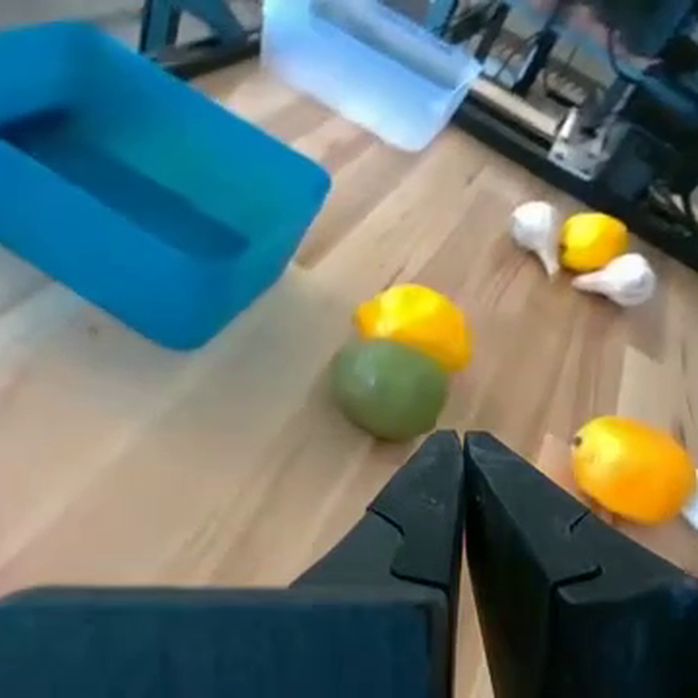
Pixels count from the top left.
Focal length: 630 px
Which side of the yellow toy lemon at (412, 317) needs a block so the yellow fruit at (592, 233) can't slide sideways into it, left or right, from the camera's view?
Answer: right
If the image is given a quarter turn counterclockwise, would the yellow fruit at (592, 233) end up below or above the yellow toy lemon?
Answer: above
If both were identical tools, which would look smaller to this wrist camera, the yellow toy lemon or the yellow fruit at (592, 233)?
Answer: the yellow fruit
Is the sign of range_to(the yellow toy lemon) minus range_to(the yellow fruit at (592, 233)) negative or positive?
Answer: negative
